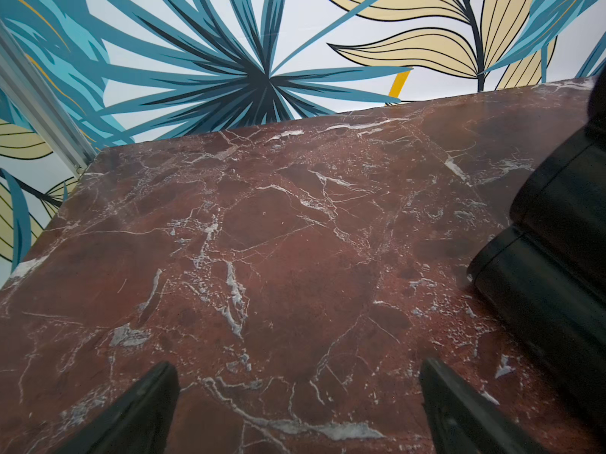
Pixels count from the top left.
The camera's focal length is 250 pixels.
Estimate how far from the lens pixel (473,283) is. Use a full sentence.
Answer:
The z-distance from the camera to pixel (473,283) is 20.0 cm.
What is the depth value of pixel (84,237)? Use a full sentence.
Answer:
From the viewpoint of this photo, pixel (84,237) is 26.5 cm away.
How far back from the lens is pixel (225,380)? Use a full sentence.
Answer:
The estimated depth of pixel (225,380) from the camera is 16.9 cm.
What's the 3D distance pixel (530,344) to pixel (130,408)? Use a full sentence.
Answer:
From pixel (530,344) to pixel (130,408) it is 20.7 cm.
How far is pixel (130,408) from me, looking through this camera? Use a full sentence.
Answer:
The camera's distance to pixel (130,408) comes out to 6.9 cm.
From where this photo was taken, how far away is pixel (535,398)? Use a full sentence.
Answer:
From the lens, pixel (535,398) is about 15.2 cm away.
